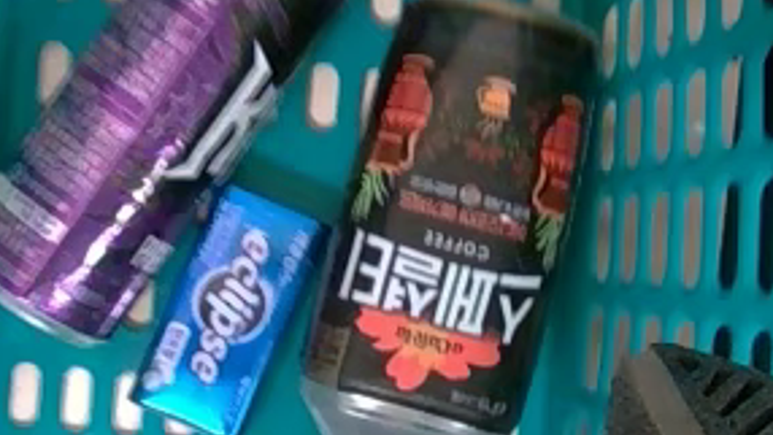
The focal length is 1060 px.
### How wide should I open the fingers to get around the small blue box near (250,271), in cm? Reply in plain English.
Looks like 3.6 cm.

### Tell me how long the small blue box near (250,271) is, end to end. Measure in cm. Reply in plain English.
That's around 7.4 cm.

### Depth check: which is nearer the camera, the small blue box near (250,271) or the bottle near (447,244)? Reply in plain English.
It's the bottle.

